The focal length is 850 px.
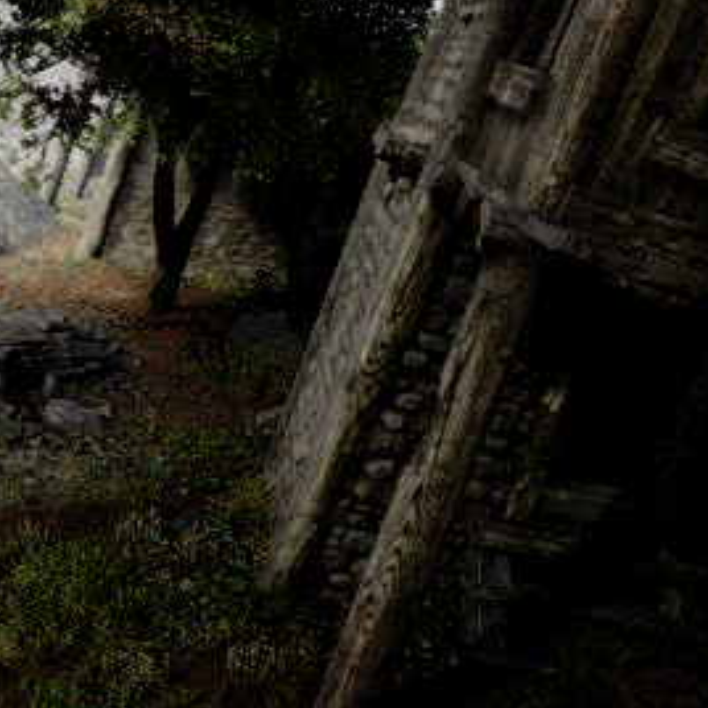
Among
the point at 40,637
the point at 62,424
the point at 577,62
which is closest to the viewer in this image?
the point at 577,62

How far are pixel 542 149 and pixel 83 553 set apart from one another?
5555mm

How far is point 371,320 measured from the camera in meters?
7.87

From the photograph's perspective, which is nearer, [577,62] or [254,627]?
[577,62]

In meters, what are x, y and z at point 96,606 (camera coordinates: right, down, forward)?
(-2.15, 2.11, 8.26)

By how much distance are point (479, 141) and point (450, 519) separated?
319cm

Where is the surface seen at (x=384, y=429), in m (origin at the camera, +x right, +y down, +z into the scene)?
(0.34, 0.65, 8.13)

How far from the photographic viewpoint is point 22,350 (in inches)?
570

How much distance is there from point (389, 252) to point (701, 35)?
12.5ft

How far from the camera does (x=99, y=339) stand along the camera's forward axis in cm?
1577

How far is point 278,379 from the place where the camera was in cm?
1488

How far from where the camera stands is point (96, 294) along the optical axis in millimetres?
19863

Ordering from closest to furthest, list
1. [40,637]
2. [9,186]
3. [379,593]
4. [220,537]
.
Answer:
[379,593] → [40,637] → [220,537] → [9,186]

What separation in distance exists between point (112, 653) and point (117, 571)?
3.41ft

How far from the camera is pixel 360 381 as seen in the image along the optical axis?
7.95 meters

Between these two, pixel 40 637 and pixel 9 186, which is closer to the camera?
pixel 40 637

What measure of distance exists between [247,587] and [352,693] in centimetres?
261

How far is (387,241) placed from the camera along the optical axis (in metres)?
8.67

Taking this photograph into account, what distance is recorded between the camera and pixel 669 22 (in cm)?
502

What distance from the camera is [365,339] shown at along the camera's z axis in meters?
7.90

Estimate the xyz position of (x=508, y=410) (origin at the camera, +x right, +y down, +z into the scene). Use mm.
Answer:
(1544, 520, 8260)

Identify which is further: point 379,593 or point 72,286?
point 72,286

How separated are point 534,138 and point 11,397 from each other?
8.88m
